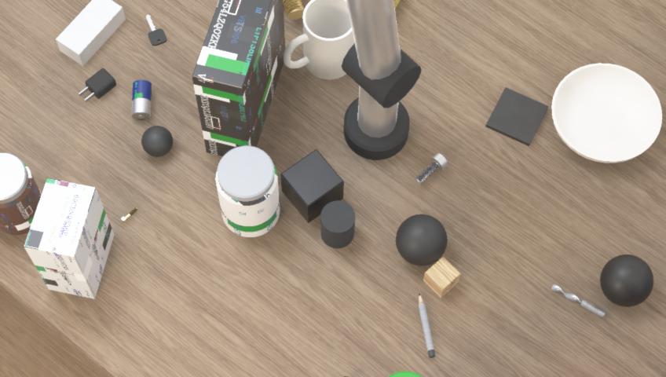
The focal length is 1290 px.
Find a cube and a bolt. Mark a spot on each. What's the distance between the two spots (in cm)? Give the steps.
Cube: at (441, 276), depth ≈ 164.2 cm
Bolt: at (435, 165), depth ≈ 172.3 cm
Gap in the image plane ≈ 14.3 cm
Depth gap = 172.3 − 164.2 = 8.1 cm
Total distance = √(gap in the image plane² + depth gap²) = √(14.3² + 8.1²) = 16.4 cm
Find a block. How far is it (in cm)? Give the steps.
Pixel: (312, 185)
Edges: (296, 163), (325, 204)
Span in pixels = √((325 − 296)² + (204 − 163)²) = 50 px
Real span ≈ 6.5 cm
Distance from the camera = focal length × real span ÷ span in pixels = 1290 × 6.5 ÷ 50 = 167.7 cm
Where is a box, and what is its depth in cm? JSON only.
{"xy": [70, 238], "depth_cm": 152.9}
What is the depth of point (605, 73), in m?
1.769
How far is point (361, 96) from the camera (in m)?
1.642
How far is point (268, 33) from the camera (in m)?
1.625
